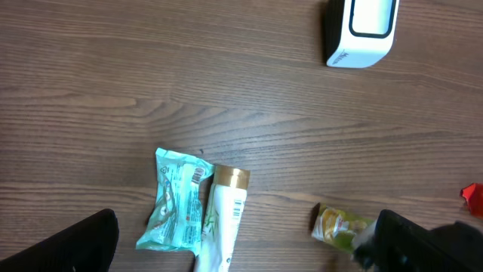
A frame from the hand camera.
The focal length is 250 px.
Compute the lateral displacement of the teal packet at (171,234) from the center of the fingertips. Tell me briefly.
Around 0.023 meters left.

